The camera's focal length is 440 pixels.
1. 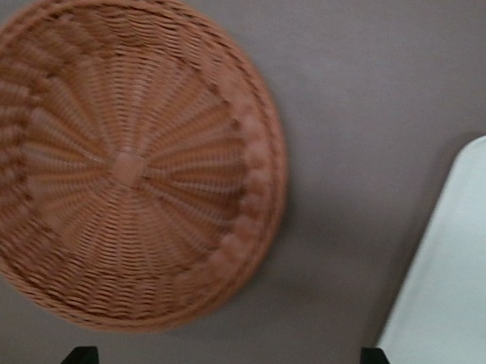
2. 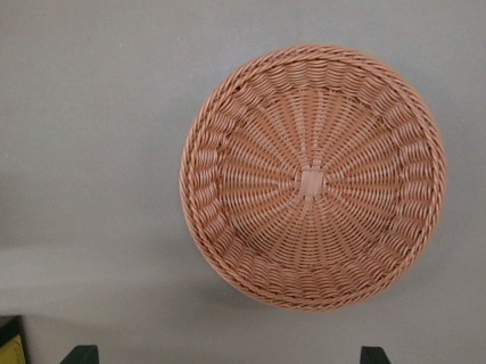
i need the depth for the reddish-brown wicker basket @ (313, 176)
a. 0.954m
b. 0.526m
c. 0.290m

b

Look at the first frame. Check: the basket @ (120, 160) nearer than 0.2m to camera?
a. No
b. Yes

a

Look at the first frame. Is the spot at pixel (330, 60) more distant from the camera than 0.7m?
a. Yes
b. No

b

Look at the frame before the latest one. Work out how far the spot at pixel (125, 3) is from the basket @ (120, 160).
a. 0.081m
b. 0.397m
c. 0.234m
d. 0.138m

d

